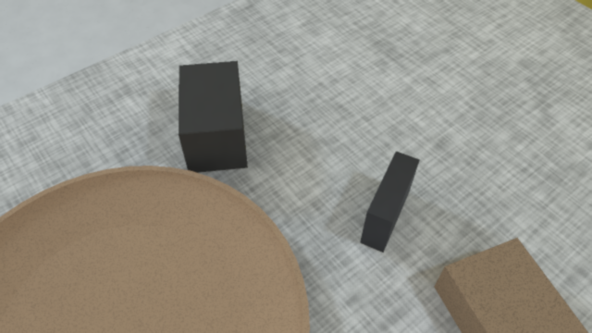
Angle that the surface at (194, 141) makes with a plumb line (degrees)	0
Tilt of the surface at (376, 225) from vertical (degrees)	0
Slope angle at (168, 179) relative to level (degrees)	32
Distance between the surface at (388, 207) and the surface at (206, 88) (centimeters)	18.5
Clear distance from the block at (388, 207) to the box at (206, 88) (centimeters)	11.7
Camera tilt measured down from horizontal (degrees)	53
